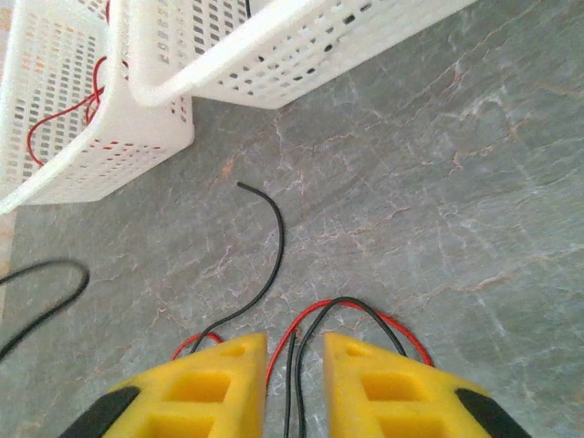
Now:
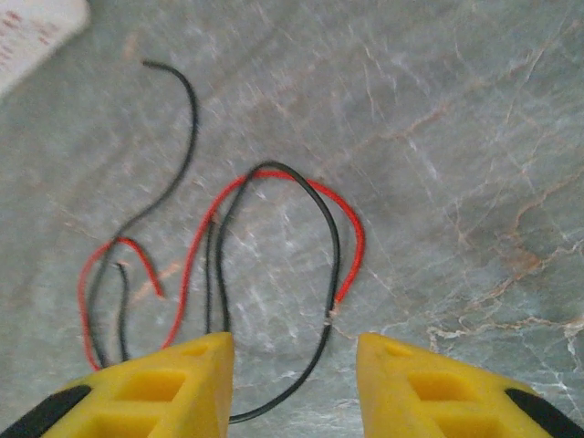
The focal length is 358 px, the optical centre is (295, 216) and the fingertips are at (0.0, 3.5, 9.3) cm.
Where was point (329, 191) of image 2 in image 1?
[403, 328]
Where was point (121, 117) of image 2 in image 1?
[216, 226]
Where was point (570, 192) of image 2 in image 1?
out of view
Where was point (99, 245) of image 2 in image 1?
[188, 335]
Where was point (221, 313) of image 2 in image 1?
[298, 420]
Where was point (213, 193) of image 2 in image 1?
[296, 310]
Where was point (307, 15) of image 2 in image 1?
[386, 171]
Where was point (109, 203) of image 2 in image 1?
[199, 299]
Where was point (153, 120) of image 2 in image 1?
[245, 235]
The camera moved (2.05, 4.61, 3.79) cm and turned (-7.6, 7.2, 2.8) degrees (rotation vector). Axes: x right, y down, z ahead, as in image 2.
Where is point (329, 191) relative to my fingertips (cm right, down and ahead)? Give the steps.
Same point in image 1: (403, 328)
Lens distortion: small
Corrected for the turn = (403, 328) rotated by (7.6, -7.2, -2.8) degrees = (357, 271)
Shift in y = 271 - 191 = 80 px
Pixels from centre = 271 - 216 = 55 px
Depth = (focal length · move down - pixels from centre · move ahead) / shift = (358 · 4.61 - 55 · 3.79) / 80 = (1650.38 - 208.45) / 80 = 1441.93 / 80 = 18.0 cm
Right of the camera = (x - centre x) · depth / focal length = (329 - 295) · 18.0 / 358 = 1.7 cm
Down from the camera = (y - centre y) · depth / focal length = (191 - 216) · 18.0 / 358 = -1.3 cm
Offset = (right, down, depth) - fingertips = (1.7, -1.3, 18.0) - (0.0, 3.5, 9.3) = (1.7, -4.8, 8.7) cm
Between the fingers? no
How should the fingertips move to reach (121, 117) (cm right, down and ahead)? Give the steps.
Same point in image 1: (216, 226)
Lens distortion: small
Corrected for the turn = (216, 226) rotated by (7.6, -7.2, -2.8) degrees = (166, 183)
Shift in y = 183 - 117 = 66 px
Pixels from centre = 183 - 216 = -33 px
Depth = (focal length · move down - pixels from centre · move ahead) / shift = (358 · 4.61 - (-33) · 3.79) / 66 = (1650.38 - (-125.07)) / 66 = 1775.45 / 66 = 26.9 cm
Right of the camera ≈ -13.3 cm
Down from the camera ≈ -7.5 cm
Offset = (right, down, depth) - fingertips = (-13.3, -7.5, 26.9) - (0.0, 3.5, 9.3) = (-13.3, -11.0, 17.6) cm
Between the fingers? no
